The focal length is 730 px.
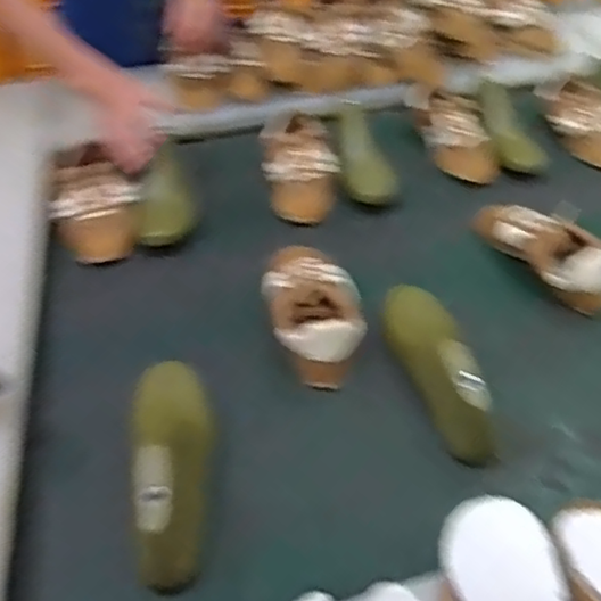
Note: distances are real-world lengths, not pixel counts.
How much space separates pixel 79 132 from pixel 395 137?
489 millimetres

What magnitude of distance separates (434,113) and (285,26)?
331 millimetres

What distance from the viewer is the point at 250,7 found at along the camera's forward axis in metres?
1.24

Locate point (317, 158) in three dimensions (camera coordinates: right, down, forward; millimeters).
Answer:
(30, -215, 1078)

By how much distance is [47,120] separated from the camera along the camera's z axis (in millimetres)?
1172

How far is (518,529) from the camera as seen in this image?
20.66 inches

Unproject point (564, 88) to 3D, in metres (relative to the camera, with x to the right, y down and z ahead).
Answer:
(0.455, -0.368, 1.178)

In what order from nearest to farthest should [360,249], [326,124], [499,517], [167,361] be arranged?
[499,517], [167,361], [360,249], [326,124]

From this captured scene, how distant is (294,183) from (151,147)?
0.711 feet

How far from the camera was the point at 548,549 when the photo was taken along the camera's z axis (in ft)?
1.67

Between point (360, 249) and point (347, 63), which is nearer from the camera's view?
point (360, 249)

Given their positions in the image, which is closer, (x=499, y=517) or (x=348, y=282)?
(x=499, y=517)

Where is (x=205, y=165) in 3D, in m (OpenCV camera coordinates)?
(-0.146, -0.223, 1.193)

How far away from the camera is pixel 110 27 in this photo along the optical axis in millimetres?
1468

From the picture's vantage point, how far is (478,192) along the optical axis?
106.4 centimetres

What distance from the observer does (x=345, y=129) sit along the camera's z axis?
3.775 ft

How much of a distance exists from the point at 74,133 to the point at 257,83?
0.30m

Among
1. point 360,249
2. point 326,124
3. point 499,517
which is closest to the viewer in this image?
point 499,517

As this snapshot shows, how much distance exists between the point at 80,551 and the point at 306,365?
273 millimetres

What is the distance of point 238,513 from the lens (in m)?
0.75

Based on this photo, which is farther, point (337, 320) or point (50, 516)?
point (337, 320)

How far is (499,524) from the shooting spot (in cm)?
53.2

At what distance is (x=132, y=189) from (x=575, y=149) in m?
0.69
